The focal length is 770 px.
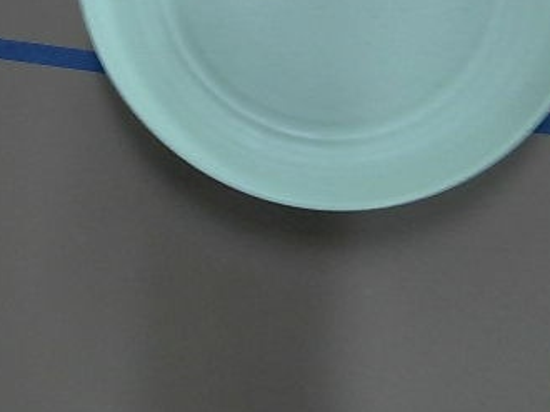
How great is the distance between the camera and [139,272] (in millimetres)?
374

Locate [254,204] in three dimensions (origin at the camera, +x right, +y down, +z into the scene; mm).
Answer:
(-10, -1, 370)

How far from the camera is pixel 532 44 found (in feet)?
1.098

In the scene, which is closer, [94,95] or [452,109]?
[452,109]

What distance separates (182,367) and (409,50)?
185 mm

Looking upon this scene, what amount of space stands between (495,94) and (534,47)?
2.6cm

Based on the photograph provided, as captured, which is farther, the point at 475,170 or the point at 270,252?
the point at 270,252

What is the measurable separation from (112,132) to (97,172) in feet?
0.068

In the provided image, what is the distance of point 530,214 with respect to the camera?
362 millimetres

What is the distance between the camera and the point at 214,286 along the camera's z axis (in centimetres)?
37.3

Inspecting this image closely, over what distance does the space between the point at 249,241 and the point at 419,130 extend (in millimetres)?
95

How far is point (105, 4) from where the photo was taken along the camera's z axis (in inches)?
13.79

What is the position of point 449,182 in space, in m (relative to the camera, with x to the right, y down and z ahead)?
(0.075, -0.010, 0.333)

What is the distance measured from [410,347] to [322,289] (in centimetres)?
4.9

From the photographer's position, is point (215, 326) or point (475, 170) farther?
point (215, 326)

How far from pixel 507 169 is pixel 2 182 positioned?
9.58 inches

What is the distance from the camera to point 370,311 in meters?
0.369

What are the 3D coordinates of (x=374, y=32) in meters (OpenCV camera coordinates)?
(0.047, -0.081, 0.356)

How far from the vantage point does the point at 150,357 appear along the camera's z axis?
1.235 feet

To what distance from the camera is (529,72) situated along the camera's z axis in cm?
33.3

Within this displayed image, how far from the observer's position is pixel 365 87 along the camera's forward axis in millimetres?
357
